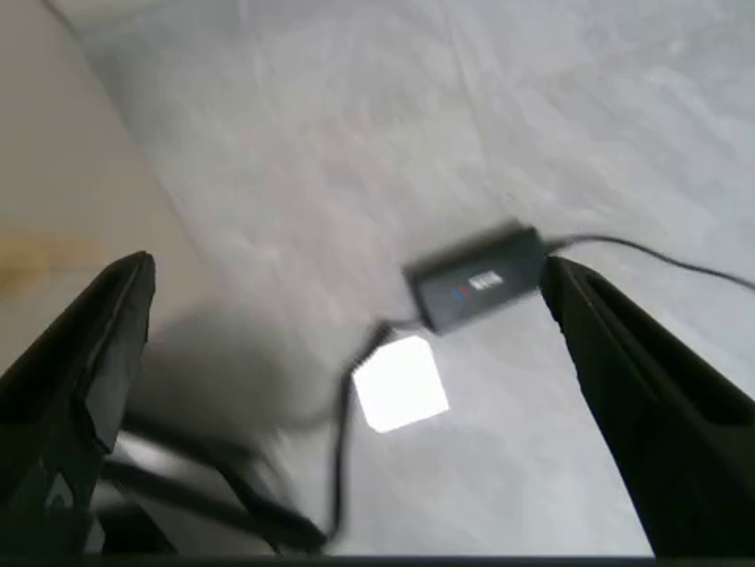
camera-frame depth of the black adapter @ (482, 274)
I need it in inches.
About 28.9 in.

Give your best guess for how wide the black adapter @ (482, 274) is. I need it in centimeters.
About 10.5 cm.

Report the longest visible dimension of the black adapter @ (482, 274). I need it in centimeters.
About 20.7 cm.

